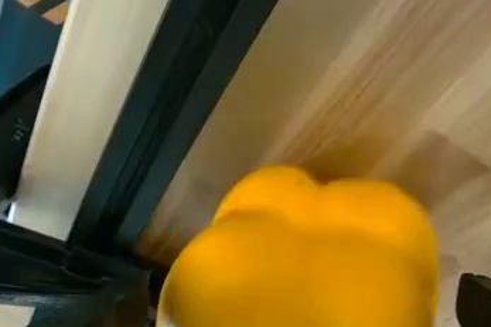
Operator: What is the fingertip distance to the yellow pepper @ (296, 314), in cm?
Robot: around 1.3 centimeters
